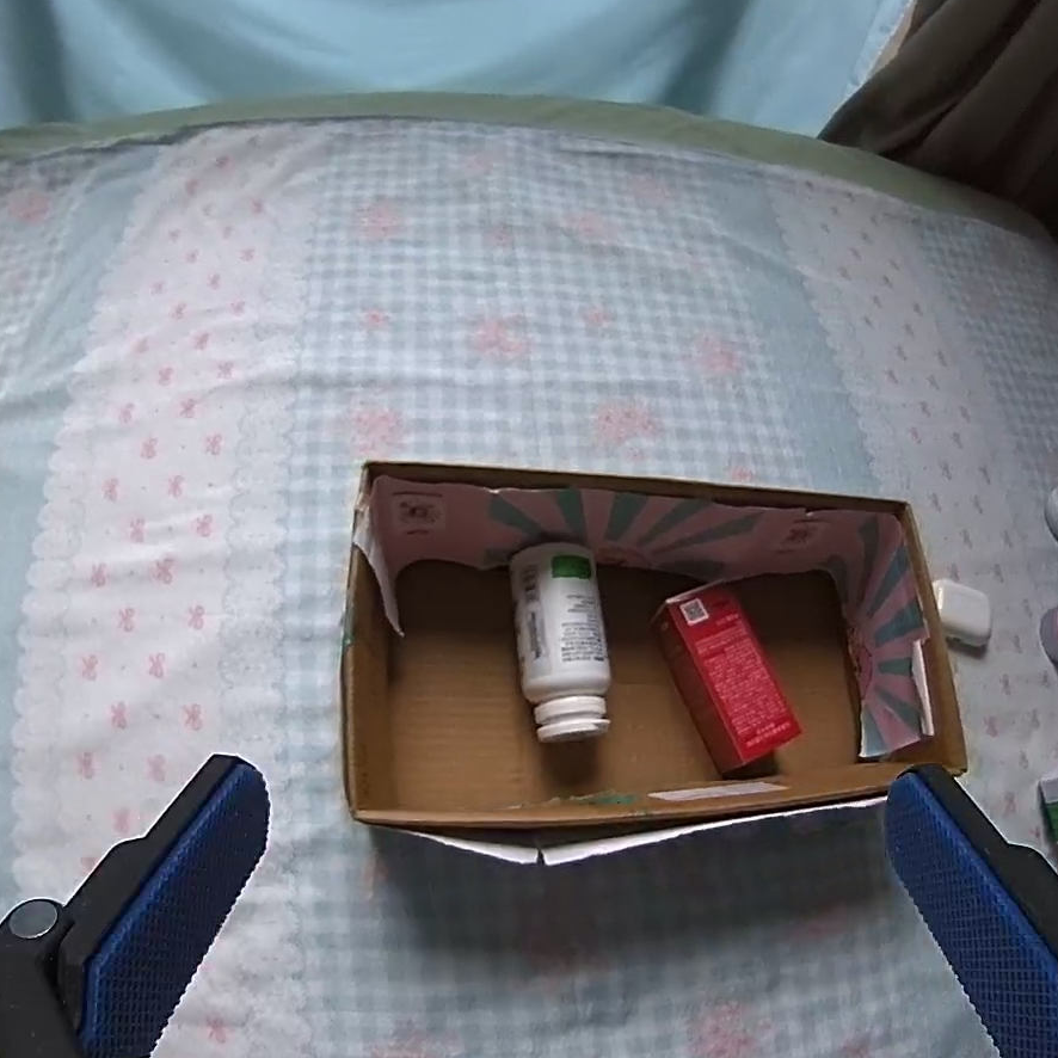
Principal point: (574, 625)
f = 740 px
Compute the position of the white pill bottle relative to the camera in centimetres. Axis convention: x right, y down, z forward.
-1.2, 4.2, 39.7
